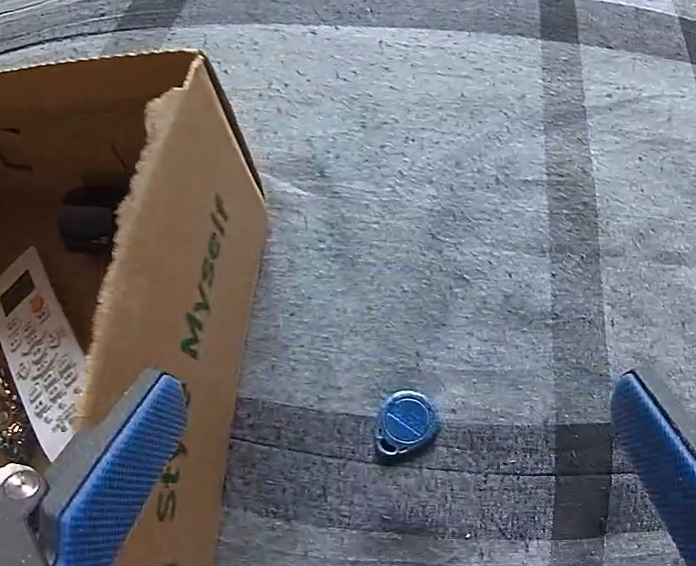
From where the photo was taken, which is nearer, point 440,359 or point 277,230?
point 440,359

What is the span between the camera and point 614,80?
290 millimetres

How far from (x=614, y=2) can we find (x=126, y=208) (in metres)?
0.366

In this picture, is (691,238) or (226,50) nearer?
(691,238)

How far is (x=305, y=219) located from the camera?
275 mm

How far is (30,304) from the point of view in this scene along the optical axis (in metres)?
0.256

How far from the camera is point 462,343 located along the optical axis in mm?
243

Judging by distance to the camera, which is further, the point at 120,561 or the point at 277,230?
the point at 277,230

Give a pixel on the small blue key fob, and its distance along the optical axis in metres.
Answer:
(407,425), 0.230 metres

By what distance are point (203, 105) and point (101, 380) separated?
0.105m

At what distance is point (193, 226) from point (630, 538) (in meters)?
0.232

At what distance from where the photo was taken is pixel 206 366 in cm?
20.5

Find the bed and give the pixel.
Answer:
[496, 58]

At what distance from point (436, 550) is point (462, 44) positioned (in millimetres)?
295

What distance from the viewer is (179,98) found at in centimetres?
16.5

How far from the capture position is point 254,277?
0.257m

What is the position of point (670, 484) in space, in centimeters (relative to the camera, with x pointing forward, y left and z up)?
(8.0, -5.9, -4.0)

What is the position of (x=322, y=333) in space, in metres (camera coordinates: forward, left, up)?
(0.252, 0.013, -0.024)

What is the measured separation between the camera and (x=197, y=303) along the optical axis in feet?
0.635
